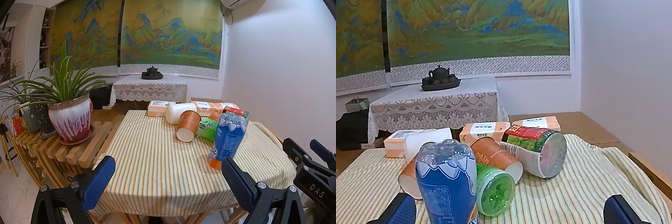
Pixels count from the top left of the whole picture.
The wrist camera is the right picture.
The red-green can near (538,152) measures 8.0 centimetres across.
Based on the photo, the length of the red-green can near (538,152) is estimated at 11.9 centimetres.
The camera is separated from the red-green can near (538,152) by 38.1 centimetres.
